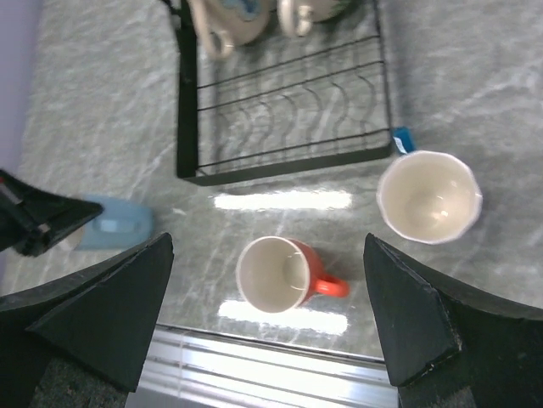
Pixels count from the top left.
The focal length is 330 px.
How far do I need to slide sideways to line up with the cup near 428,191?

Right 0.183 meters.

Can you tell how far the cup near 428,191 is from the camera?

About 0.393 meters.

